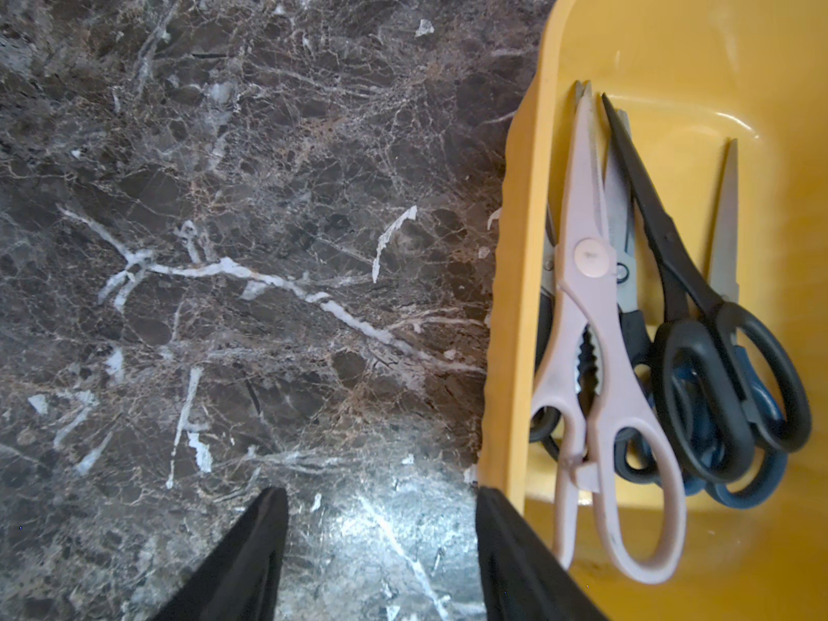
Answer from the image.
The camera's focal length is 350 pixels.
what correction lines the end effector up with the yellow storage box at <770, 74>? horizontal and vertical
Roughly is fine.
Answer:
Right 17 centimeters; up 11 centimeters.
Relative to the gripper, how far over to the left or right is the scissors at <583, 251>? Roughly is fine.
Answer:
Right 9 centimeters.
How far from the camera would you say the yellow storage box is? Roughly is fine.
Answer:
16 centimeters.
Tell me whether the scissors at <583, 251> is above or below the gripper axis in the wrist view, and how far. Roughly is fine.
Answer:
Up 4 centimeters.
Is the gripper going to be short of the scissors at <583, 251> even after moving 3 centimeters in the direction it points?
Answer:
Yes.
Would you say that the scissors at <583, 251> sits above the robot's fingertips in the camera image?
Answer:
Yes.
